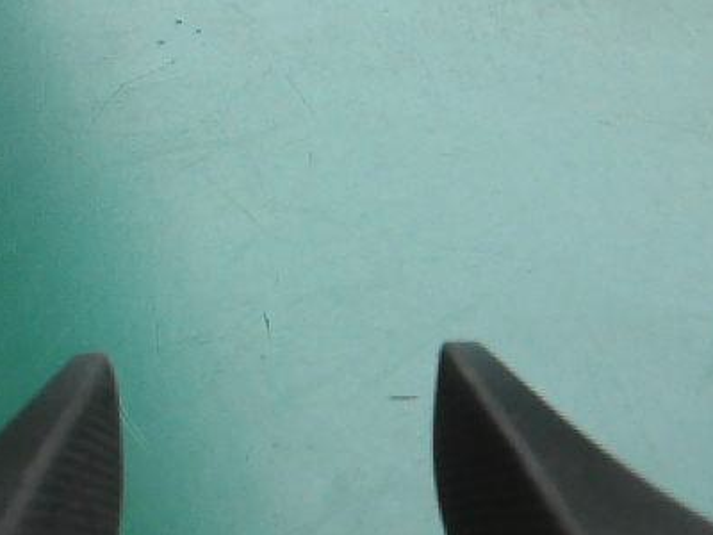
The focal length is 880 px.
Please tell me the depth of the spot at x=173, y=25 as seen from the camera. [mm] Answer in JSON. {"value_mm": 369}
What's farther from the viewpoint: the spot at x=239, y=200 or the spot at x=425, y=482? Answer in JSON. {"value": "spot at x=239, y=200"}
camera to the spot at x=246, y=434 distance pls
[mm] Answer in JSON. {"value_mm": 283}
What's the z-distance of the spot at x=189, y=430 from the camera in mm? Answer in JSON. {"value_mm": 283}
In three-dimensional space, how far apart are the spot at x=189, y=430 and the spot at x=366, y=197 in mm? Answer in JSON. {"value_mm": 105}
What's the camera's distance to the spot at x=603, y=282 in mm? Answer in JSON. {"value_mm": 310}
Is the spot at x=366, y=197 less than 800 mm away from where the picture was taken? Answer in JSON. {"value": true}
